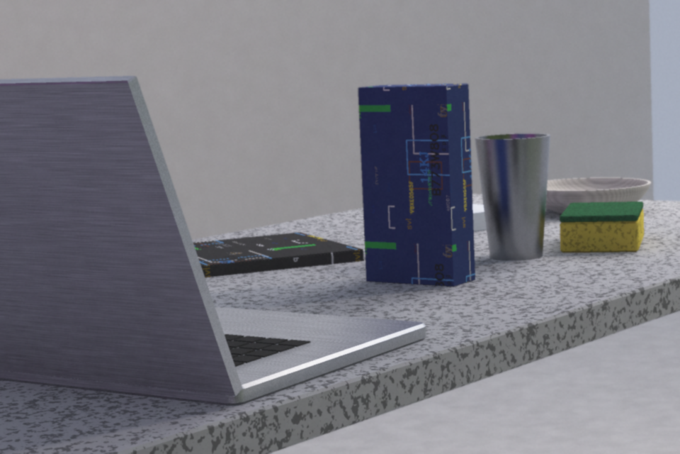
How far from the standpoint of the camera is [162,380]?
1040mm

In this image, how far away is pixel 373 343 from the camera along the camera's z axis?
3.744ft

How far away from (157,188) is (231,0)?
4493 mm

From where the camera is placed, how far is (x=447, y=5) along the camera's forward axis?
6.081 m

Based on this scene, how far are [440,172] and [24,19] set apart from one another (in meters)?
3.617

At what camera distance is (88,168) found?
0.975 m

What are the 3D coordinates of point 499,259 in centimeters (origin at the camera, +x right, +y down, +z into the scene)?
(15.0, 3.0, 157.1)

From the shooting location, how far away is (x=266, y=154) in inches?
217.46

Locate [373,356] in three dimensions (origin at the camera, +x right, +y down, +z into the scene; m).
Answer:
(0.023, 0.088, 1.142)

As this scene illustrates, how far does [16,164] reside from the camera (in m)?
1.005

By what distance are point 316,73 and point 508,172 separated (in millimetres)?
4142

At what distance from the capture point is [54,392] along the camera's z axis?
1.080 metres

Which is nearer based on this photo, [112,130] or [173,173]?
[112,130]

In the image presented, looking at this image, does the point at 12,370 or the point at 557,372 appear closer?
the point at 12,370

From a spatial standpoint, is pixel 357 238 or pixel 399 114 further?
pixel 357 238

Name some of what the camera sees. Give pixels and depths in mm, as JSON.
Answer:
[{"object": "cup", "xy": [514, 193], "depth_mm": 1550}, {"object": "laptop", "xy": [132, 265], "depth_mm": 999}]

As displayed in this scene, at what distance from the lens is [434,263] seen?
1.436 metres

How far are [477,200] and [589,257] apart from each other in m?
0.529
